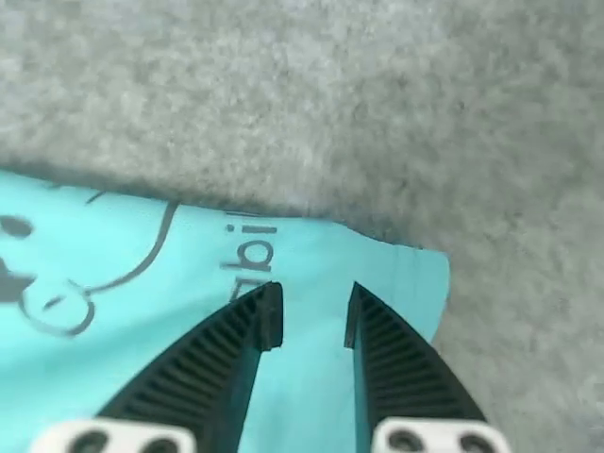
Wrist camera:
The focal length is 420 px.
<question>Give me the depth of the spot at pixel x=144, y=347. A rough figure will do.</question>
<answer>Approximately 15 cm</answer>
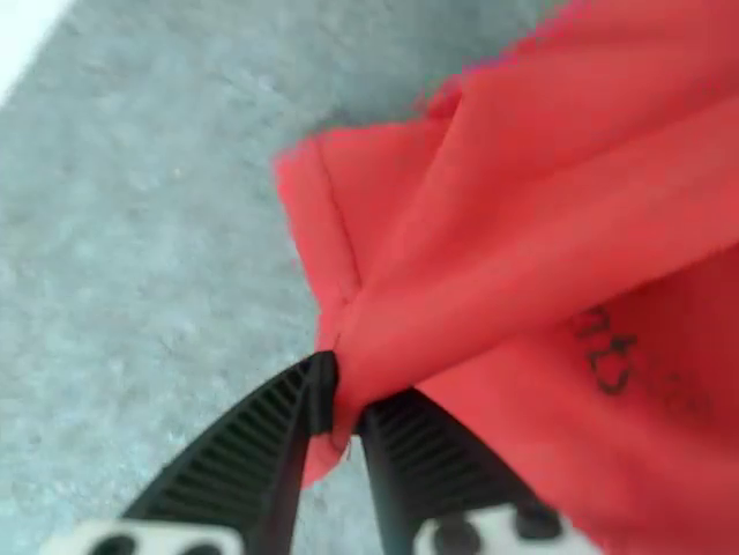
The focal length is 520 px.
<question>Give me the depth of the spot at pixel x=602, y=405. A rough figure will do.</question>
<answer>Approximately 15 cm</answer>
